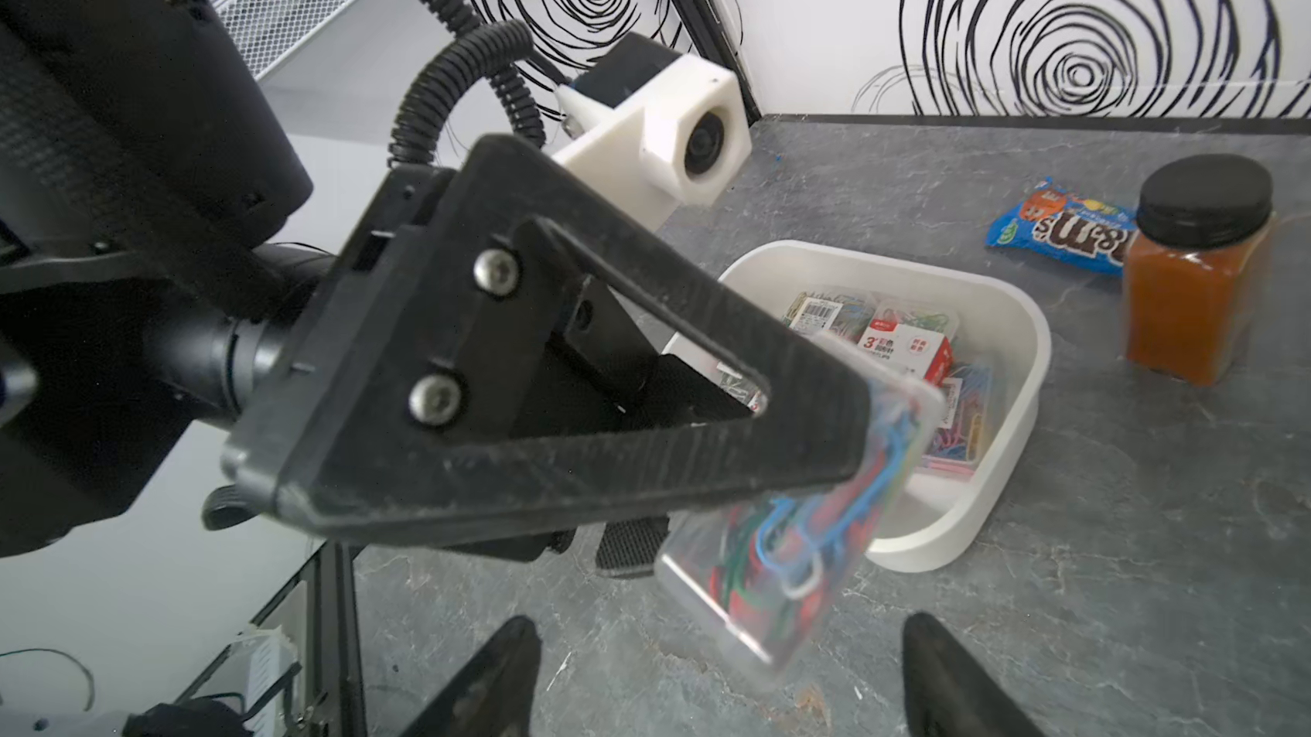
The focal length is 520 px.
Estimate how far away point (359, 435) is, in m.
0.077
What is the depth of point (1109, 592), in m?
0.239
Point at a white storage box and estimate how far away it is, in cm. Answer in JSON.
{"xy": [1031, 354], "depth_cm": 27.4}
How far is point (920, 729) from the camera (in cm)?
8.6
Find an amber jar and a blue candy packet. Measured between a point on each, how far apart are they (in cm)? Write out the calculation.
Amber jar: pixel (1196, 281), depth: about 22.6 cm
Blue candy packet: pixel (1063, 233), depth: about 34.3 cm
Offset across the image: about 4.5 cm
Depth offset = 34.3 - 22.6 = 11.7 cm
Distance = sqrt(offset across the image^2 + depth offset^2) = sqrt(4.5^2 + 11.7^2) = 12.5 cm
